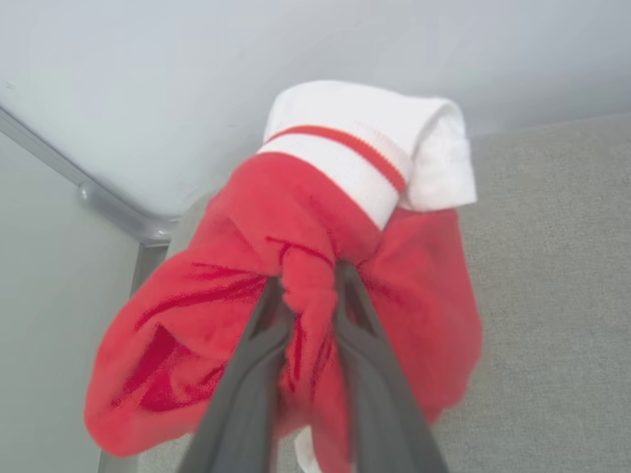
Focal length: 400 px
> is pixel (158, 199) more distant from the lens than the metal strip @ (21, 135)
yes
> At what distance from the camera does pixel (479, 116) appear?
approximately 56.9 cm
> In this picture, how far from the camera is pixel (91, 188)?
approximately 69.2 cm
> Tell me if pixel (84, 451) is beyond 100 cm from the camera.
no
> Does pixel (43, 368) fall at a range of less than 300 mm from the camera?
no
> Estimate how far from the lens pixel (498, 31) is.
approximately 45.4 cm
